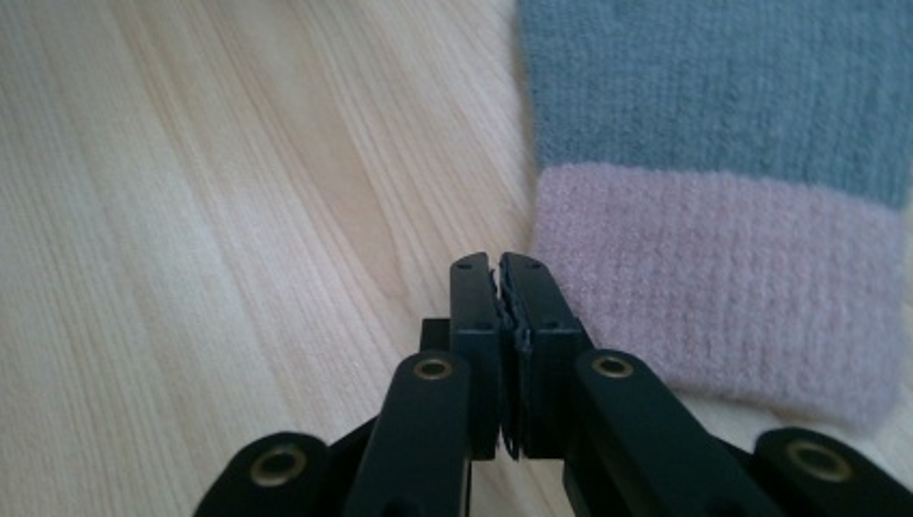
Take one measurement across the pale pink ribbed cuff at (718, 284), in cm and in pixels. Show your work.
Physical span ≈ 5.0 cm
Edge pixels: (695, 388), (743, 178)
Span in the image = √((743 − 695)² + (388 − 178)²) = 215 px
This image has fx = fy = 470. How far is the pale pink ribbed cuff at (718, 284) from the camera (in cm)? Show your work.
Distance from the camera = focal length × physical span / span in the image = 470 × 5.0 / 215 = 10.9 cm
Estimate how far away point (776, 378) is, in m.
0.10
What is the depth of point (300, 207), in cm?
13.3
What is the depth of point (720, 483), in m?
0.04
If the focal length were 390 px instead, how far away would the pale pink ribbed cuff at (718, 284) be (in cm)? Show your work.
Distance from the camera = focal length × physical span / span in the image = 390 × 5.0 / 215 = 9.1 cm
